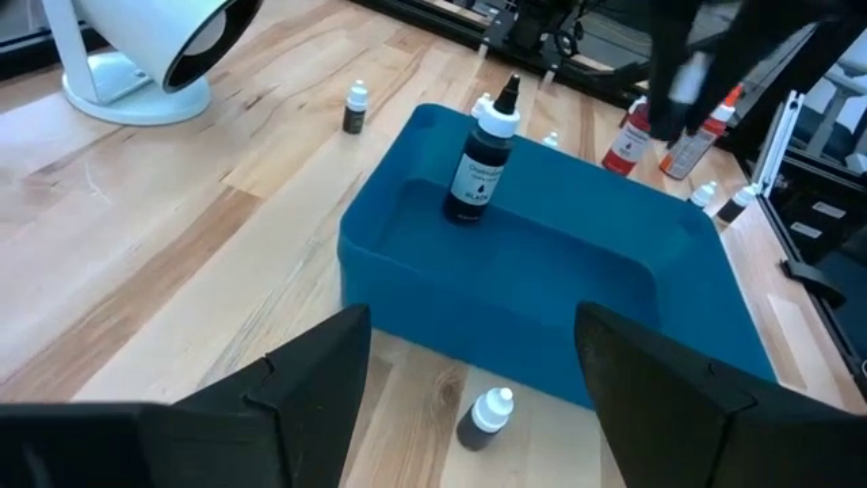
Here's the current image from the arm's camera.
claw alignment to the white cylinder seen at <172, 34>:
0.186 meters left, 0.090 meters up
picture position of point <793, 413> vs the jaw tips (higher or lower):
lower
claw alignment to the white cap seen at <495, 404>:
0.019 meters right, 0.093 meters down
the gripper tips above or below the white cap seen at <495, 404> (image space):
above
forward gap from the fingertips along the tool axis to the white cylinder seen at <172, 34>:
0.221 meters
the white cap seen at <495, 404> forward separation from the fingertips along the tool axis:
0.083 meters
